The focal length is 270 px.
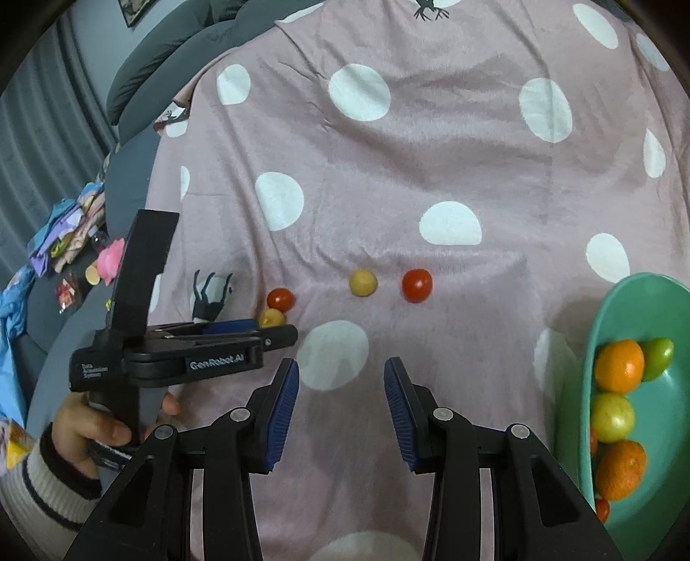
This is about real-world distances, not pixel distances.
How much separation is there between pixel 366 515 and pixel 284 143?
365 mm

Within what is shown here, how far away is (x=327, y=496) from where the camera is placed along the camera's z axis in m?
0.143

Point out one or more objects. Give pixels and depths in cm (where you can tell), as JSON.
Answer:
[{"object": "green bowl", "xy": [604, 337]}, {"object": "fruits", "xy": [363, 283], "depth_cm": 25.4}]

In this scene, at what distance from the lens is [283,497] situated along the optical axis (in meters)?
0.146

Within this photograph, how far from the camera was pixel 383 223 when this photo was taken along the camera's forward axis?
0.869 feet

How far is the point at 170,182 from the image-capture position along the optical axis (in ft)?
1.152

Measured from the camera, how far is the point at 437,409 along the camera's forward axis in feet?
0.255

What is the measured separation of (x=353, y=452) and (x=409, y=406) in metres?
0.109

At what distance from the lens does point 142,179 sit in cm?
42.4

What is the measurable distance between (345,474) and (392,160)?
11.42 inches

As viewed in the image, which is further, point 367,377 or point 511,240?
point 511,240

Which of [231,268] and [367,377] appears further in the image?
[231,268]

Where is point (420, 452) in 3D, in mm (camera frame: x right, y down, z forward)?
(23, 46, 66)

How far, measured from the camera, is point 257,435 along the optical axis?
0.070 metres

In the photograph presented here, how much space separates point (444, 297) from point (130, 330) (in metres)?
0.236

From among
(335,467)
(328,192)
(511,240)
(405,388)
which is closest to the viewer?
(405,388)

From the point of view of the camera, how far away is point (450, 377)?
0.176 meters

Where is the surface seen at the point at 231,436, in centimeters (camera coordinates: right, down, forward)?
(-3.3, 4.1, 6.5)
